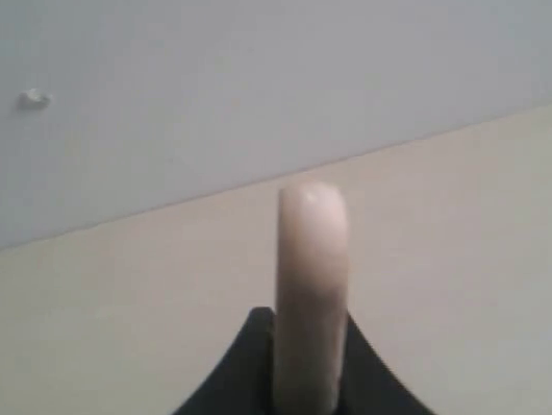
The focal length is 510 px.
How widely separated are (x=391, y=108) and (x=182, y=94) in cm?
18.9

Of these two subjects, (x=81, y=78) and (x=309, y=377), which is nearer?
(x=309, y=377)

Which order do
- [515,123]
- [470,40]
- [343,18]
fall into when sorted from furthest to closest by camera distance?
1. [515,123]
2. [470,40]
3. [343,18]

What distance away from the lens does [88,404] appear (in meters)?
0.32

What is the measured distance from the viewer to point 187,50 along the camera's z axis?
40.6 cm

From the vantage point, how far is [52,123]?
0.41 meters

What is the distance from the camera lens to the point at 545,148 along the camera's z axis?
1.459 feet

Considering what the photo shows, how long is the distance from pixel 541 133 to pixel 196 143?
1.026 ft

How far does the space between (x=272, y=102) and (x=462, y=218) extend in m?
0.18

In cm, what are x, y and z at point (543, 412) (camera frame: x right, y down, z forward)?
(13.5, 10.4, 25.8)

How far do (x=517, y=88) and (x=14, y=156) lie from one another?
0.45 meters

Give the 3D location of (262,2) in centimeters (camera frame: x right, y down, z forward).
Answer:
(-1.0, -15.8, 39.8)

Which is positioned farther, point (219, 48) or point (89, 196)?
point (89, 196)

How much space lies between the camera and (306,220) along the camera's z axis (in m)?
0.08

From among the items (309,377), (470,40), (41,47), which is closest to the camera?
(309,377)

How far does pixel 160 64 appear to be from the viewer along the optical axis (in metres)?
0.41

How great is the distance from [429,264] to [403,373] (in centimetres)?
9.2

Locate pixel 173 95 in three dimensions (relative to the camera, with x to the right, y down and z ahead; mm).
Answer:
(-84, -91, 423)

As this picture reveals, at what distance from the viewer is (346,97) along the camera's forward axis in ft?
1.50

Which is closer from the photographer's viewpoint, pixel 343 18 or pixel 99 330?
pixel 99 330

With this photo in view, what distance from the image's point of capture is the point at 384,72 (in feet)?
1.48

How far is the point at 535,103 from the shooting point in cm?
50.4

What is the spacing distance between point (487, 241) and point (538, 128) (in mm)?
174
